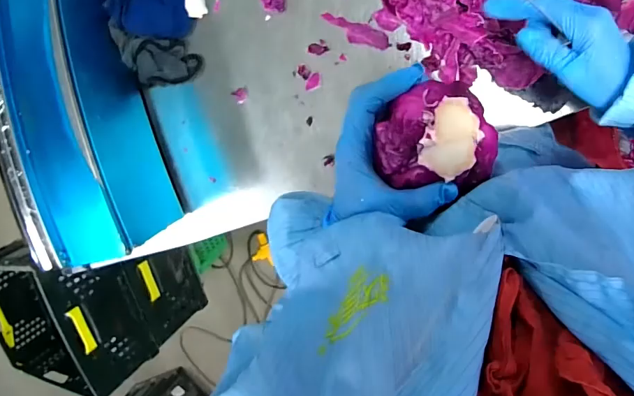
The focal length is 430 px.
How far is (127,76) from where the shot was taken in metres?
0.629

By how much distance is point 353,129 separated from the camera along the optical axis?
33.0 centimetres

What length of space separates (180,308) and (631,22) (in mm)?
1288

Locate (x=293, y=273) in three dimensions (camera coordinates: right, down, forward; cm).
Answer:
(-2.2, 6.8, 38.2)

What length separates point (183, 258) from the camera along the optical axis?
1.306m

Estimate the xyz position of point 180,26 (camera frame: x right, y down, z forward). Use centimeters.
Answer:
(-21.9, -24.9, 60.0)

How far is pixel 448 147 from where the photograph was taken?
0.952 feet

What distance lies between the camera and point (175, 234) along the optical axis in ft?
2.354

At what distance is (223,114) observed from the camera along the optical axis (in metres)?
0.633

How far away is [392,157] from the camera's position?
1.049 ft

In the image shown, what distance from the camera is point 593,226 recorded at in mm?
217

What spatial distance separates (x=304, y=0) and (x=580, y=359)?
531 millimetres

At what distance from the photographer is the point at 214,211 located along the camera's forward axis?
0.685m

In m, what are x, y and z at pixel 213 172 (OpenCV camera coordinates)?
(-0.164, -0.036, 0.669)
